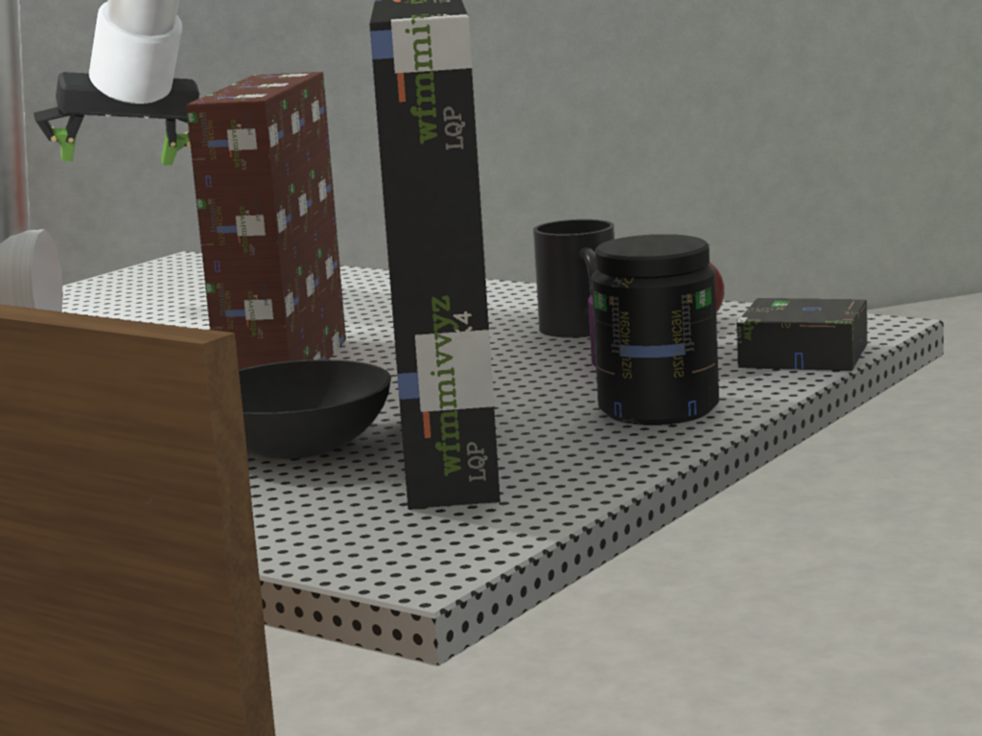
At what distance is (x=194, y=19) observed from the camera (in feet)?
14.872

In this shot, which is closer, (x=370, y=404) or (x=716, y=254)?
(x=370, y=404)

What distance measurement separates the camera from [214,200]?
1.362 meters

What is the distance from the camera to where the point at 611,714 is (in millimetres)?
2949

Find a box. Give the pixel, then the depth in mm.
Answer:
(802,333), 1379 mm

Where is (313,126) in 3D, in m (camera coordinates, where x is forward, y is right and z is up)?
(1.467, -0.137, 0.185)

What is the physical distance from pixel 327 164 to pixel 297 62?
320.1 cm

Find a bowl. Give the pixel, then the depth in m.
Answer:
(309, 393), 1.331 m

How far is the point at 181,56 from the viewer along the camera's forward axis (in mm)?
4543

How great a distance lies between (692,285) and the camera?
1.253 meters

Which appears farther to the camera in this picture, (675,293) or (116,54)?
(116,54)

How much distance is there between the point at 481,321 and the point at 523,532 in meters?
0.125

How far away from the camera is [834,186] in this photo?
5202mm

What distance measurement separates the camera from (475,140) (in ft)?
3.566

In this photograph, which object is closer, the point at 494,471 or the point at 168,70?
the point at 494,471

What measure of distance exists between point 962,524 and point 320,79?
2448mm

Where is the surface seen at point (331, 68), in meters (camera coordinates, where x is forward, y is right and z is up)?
(4.669, -0.390, 0.733)

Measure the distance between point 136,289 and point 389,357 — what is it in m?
0.404

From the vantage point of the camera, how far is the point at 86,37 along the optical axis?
14.635ft
